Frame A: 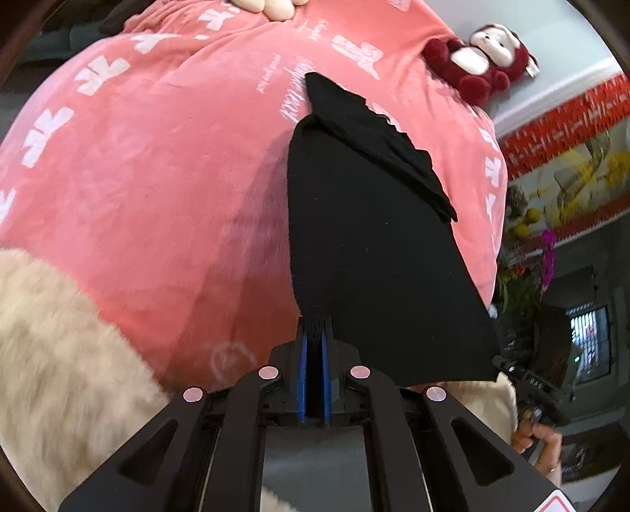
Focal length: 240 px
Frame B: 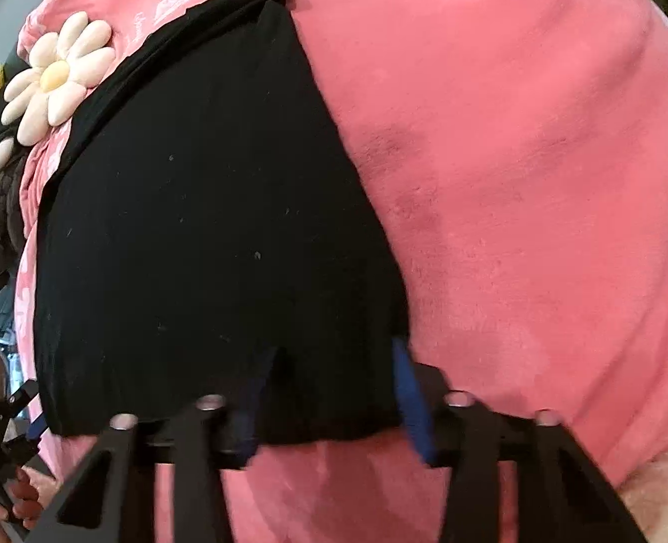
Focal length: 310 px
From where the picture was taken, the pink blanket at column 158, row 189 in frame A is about 19.6 cm away.
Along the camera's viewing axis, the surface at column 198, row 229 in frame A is 20.9 cm out.
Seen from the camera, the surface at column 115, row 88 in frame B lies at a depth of 26.8 cm.
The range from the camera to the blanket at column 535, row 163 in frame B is 11.7 cm.
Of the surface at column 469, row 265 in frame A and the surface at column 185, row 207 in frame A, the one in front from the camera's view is the surface at column 185, row 207 in frame A.
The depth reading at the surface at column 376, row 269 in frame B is 12.7 cm.
